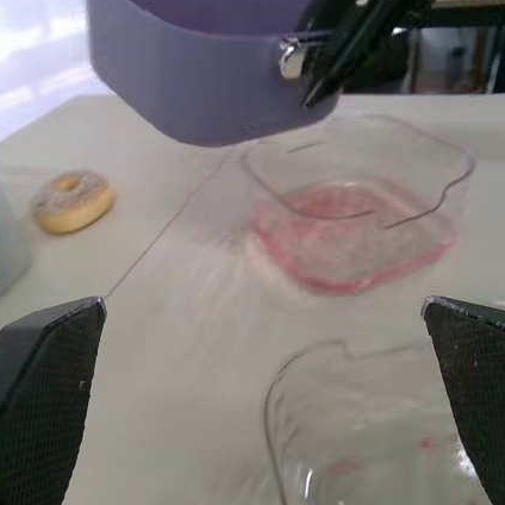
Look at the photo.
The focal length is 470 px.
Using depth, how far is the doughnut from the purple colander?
10.4 inches
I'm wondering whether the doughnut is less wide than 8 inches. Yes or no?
yes
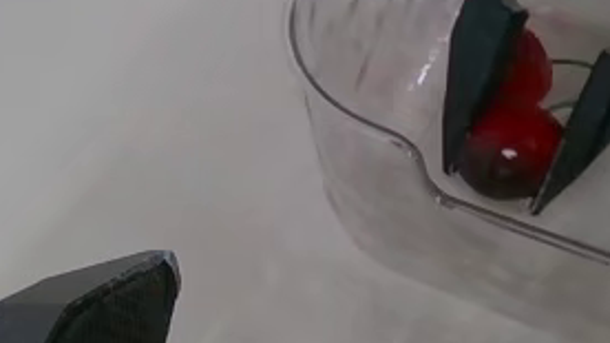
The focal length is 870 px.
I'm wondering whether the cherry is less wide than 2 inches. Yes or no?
yes
